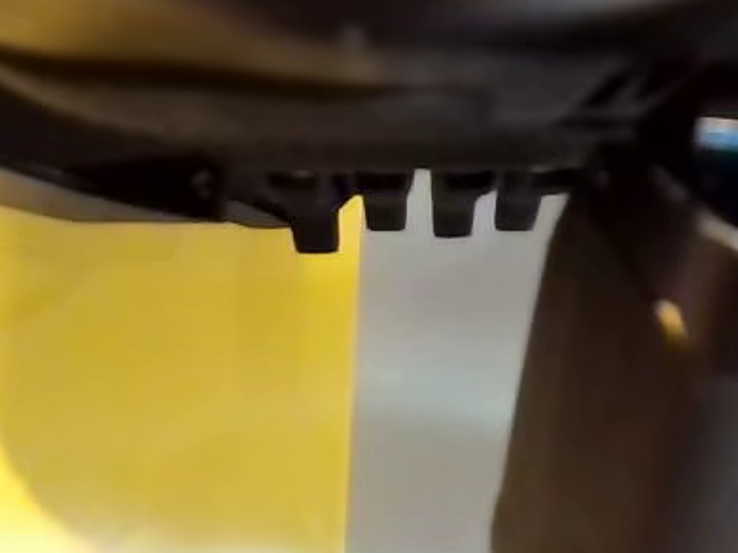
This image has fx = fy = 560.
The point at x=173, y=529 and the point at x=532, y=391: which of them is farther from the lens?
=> The point at x=173, y=529
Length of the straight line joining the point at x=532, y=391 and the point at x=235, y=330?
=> 148 millimeters
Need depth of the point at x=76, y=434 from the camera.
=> 149 millimeters
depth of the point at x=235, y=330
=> 208 millimeters
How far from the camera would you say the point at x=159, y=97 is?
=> 60 millimeters
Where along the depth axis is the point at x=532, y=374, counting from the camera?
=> 78 millimeters
